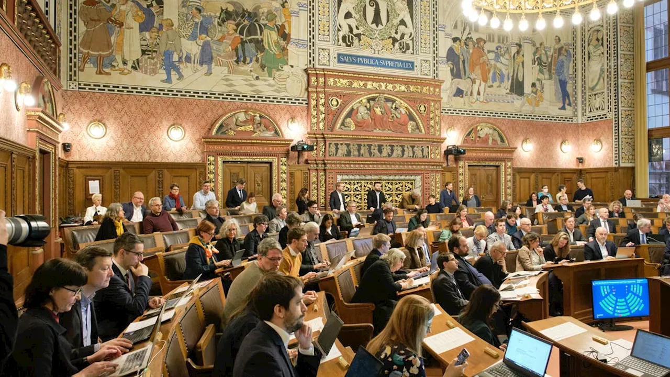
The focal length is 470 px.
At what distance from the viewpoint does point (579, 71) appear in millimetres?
17922

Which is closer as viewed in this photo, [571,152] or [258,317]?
[258,317]

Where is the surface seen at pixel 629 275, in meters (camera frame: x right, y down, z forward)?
(4.68, 1.39, 7.44)

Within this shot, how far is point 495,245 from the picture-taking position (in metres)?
6.51

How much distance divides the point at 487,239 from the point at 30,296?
725 cm

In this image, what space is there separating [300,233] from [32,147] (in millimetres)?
5587

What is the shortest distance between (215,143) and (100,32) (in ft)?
13.2

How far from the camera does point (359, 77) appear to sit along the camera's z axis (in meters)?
14.8

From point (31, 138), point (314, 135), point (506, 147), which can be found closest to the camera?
point (31, 138)

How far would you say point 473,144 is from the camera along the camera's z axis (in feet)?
54.3

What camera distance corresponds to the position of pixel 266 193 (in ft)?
45.5

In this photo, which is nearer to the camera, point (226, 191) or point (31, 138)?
point (31, 138)

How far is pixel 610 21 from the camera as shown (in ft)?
56.5

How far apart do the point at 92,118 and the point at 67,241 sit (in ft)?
20.3

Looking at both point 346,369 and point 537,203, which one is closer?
point 346,369

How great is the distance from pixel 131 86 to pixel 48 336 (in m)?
11.4

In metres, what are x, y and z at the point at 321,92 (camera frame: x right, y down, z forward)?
(-0.42, -2.94, 14.31)

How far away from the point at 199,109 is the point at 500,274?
9574 mm

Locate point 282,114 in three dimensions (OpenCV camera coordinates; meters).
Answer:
(-1.55, -2.21, 13.95)

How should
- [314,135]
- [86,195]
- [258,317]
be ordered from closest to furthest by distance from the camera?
1. [258,317]
2. [86,195]
3. [314,135]

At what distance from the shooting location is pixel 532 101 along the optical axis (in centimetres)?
1748

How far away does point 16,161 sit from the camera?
281 inches

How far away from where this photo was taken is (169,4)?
12.8 meters
